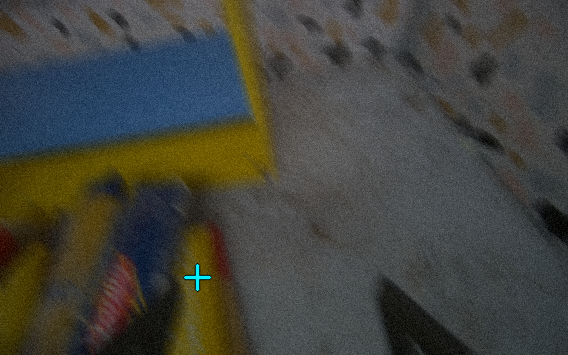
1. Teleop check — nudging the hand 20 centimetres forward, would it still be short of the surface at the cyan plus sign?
Nope.
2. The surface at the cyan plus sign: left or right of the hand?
left
